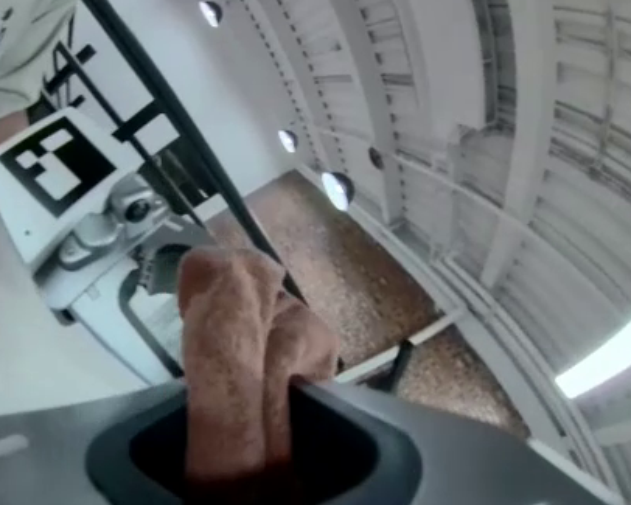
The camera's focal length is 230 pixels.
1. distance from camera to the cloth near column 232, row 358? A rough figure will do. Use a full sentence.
The cloth near column 232, row 358 has a depth from the camera of 0.07 meters.
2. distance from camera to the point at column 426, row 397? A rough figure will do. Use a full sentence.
The point at column 426, row 397 has a depth from the camera of 2.24 meters.
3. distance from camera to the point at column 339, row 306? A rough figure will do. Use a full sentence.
The point at column 339, row 306 has a depth from the camera of 3.32 meters.
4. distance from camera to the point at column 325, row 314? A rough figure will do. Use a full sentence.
The point at column 325, row 314 has a depth from the camera of 3.29 meters.
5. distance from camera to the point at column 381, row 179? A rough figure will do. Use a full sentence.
The point at column 381, row 179 has a depth from the camera of 3.37 meters.
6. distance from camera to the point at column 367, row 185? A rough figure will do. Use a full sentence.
The point at column 367, row 185 has a depth from the camera of 4.59 meters.
